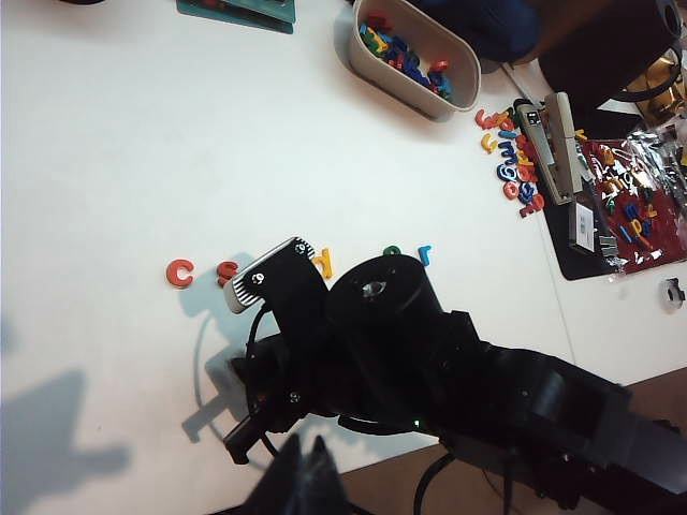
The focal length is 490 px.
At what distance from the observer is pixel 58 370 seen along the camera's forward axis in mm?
371

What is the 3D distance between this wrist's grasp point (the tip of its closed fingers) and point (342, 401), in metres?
0.236

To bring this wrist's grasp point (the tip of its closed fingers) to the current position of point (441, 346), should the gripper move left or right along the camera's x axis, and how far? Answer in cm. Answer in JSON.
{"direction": "right", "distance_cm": 5.7}

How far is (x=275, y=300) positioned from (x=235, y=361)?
0.419ft

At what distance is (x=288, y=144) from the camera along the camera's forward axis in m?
0.526

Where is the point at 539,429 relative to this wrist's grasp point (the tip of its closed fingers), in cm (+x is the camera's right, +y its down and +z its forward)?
(9.9, 4.4, 14.0)

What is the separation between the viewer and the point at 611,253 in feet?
2.444

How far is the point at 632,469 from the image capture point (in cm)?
22.6

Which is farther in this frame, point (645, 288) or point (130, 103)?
point (645, 288)

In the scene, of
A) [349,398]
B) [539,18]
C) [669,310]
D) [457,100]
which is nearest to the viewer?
[349,398]

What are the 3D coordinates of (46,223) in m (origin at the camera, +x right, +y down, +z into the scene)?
(-0.246, -0.028, 0.394)

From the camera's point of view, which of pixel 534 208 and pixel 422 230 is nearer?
pixel 422 230

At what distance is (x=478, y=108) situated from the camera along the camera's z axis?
0.701m

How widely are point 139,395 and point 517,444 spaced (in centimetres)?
29.5

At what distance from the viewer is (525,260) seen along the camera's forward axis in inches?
26.22

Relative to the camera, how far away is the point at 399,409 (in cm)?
28.4

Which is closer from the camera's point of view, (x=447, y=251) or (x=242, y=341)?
(x=242, y=341)

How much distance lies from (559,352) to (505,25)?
0.437 meters

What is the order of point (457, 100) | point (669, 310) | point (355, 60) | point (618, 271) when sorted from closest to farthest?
point (355, 60), point (457, 100), point (618, 271), point (669, 310)

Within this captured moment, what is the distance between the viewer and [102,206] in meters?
0.417

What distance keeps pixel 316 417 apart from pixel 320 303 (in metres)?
0.162

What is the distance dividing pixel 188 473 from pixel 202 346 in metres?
0.102

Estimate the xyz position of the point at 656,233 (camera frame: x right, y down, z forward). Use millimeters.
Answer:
(512, -43, 826)

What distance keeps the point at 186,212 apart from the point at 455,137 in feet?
1.248

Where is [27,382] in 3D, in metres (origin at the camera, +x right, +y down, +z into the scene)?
(-0.240, 0.091, 0.360)

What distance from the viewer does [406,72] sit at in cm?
61.9

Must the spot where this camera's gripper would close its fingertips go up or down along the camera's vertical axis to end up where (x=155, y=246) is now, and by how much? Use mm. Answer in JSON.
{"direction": "up", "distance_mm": 49}
